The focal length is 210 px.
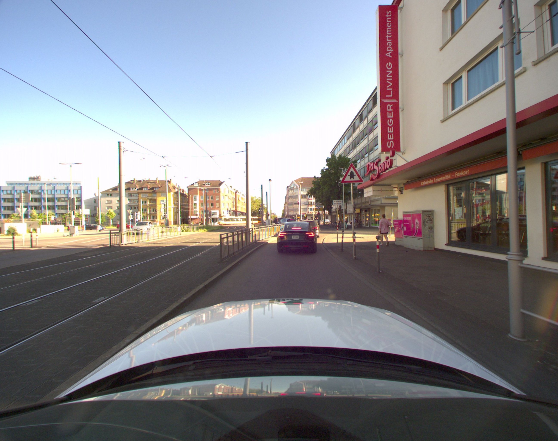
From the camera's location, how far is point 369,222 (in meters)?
32.9

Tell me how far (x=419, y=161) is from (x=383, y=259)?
11.7 ft

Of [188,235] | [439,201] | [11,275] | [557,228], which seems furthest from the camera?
[188,235]

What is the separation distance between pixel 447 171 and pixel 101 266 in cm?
1238

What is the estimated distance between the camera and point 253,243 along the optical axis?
495 inches

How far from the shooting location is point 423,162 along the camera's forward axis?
7.18 meters

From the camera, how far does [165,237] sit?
1872cm

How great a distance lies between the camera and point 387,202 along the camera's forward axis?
28.7m

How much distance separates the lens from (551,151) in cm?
468

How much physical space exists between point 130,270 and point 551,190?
38.0 ft

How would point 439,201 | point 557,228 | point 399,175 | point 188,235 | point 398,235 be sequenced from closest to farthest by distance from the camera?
point 557,228 → point 439,201 → point 399,175 → point 398,235 → point 188,235

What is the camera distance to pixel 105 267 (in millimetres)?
6673

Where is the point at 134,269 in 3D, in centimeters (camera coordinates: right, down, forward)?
(-452, 151, 635)

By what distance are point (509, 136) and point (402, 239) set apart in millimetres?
8918

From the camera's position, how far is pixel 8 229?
114ft

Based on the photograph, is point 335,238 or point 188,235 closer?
point 335,238

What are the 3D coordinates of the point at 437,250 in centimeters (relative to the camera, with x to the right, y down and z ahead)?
(649, 129, 873)

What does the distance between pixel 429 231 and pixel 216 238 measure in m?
13.5

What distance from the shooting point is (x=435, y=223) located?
8815mm

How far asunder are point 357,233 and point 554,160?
1605 centimetres

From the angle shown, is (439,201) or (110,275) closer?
(110,275)

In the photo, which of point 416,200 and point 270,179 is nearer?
point 416,200

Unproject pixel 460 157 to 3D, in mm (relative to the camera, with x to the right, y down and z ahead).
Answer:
(5649, -1959, 6658)
